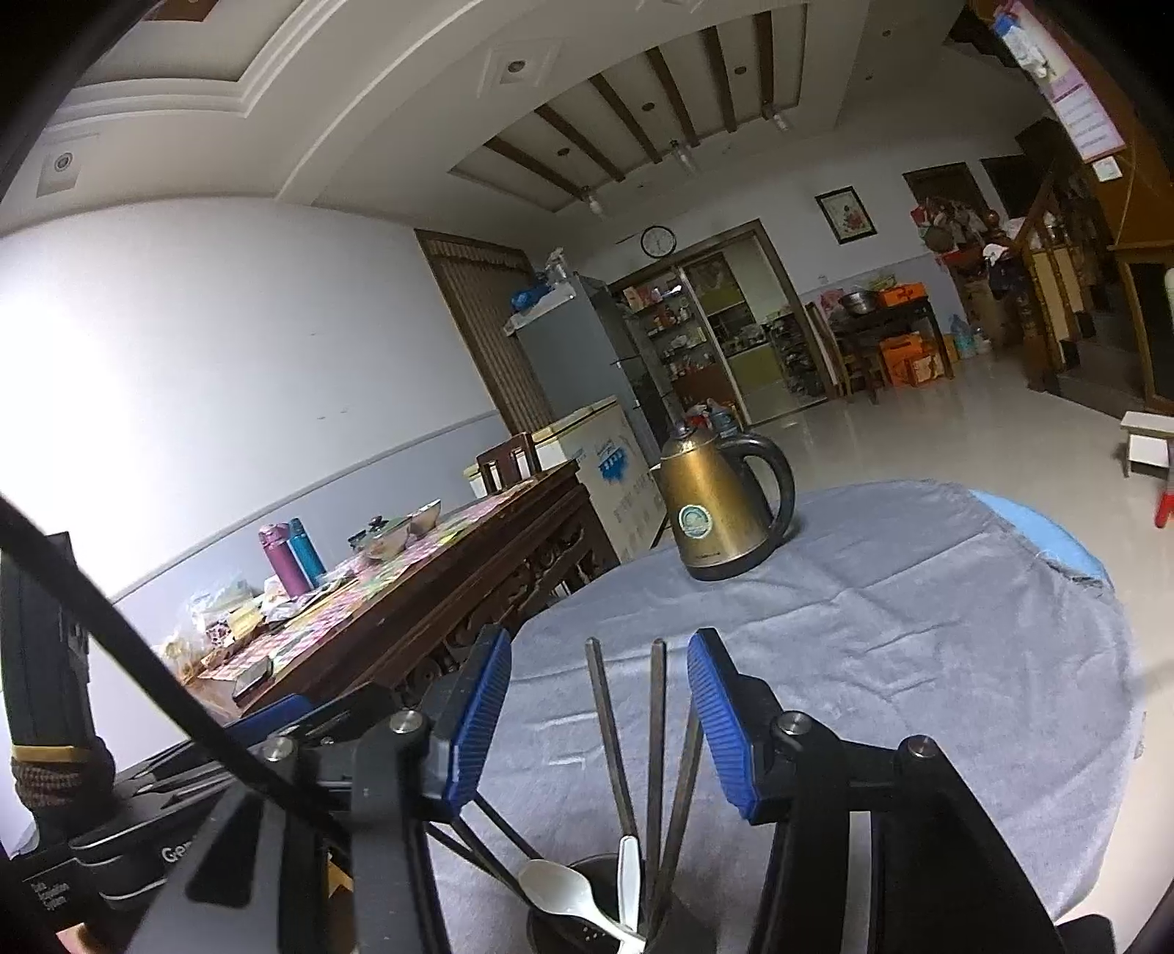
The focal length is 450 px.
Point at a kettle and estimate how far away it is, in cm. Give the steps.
Location: (719, 514)
Endpoints: (710, 430), (752, 566)
Size in the image = √((752 - 710)² + (566 - 430)²) = 142 px
Actual size ≈ 20.8 cm
Distance = focal length × actual size / size in the image = 450 × 20.8 / 142 = 65.9 cm
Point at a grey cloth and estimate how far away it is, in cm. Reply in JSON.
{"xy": [902, 610], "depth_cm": 38.1}
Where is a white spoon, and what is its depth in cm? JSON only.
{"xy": [552, 886], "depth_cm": 17.3}
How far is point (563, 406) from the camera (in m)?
3.24
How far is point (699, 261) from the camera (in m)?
4.18
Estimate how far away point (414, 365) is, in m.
2.20
